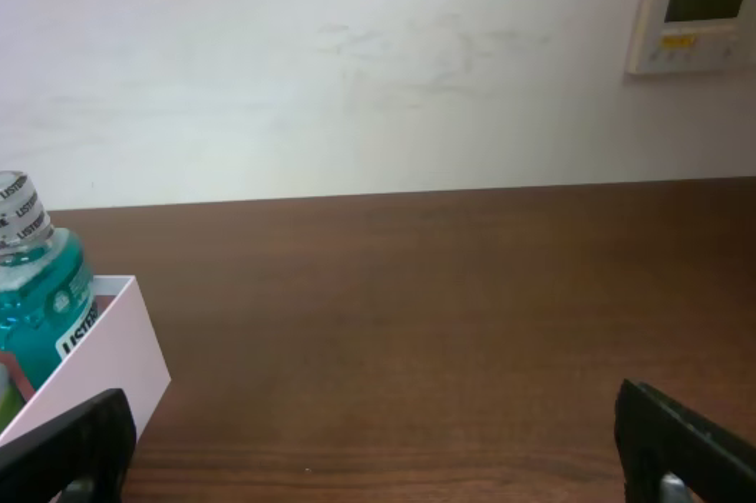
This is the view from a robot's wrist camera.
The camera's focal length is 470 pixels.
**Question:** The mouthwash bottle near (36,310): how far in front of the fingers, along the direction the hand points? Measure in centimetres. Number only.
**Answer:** 11.7

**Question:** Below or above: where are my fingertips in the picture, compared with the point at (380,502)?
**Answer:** above

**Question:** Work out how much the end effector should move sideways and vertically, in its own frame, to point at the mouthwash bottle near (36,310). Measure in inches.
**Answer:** 6.1 left; 2.0 down

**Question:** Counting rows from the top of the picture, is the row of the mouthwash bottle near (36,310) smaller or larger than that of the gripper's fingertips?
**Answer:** smaller

